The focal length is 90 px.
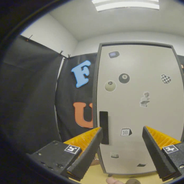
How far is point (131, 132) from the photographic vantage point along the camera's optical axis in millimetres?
243

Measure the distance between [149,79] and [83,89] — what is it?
32.70 inches

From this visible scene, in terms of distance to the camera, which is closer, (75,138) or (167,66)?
(75,138)

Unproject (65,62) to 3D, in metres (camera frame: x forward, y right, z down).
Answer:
(1.292, -0.469, -0.536)

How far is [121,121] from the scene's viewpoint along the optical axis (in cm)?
26.8

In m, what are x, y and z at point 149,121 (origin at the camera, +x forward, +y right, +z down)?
(0.226, 0.185, 0.117)

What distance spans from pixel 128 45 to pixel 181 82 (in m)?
0.303

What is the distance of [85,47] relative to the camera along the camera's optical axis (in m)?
1.899

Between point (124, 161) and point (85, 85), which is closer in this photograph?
point (124, 161)

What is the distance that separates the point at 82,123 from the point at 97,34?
236.6 cm

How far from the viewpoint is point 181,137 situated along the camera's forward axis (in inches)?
5.59

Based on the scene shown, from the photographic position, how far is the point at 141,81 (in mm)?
268

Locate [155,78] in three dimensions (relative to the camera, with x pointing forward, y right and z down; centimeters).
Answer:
(24.8, 22.3, -6.3)

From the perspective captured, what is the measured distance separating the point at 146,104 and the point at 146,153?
22.7 cm

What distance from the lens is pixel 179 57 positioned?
2.109 ft

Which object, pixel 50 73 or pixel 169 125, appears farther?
pixel 50 73

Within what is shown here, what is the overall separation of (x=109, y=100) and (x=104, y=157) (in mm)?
280

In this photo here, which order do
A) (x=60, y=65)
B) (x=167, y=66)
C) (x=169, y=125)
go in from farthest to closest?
(x=60, y=65) → (x=167, y=66) → (x=169, y=125)

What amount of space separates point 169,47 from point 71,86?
1.081 meters

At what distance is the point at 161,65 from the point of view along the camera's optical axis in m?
0.246

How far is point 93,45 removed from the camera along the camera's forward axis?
179.7cm

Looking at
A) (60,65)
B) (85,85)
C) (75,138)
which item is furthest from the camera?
(60,65)

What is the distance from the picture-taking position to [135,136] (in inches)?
9.26
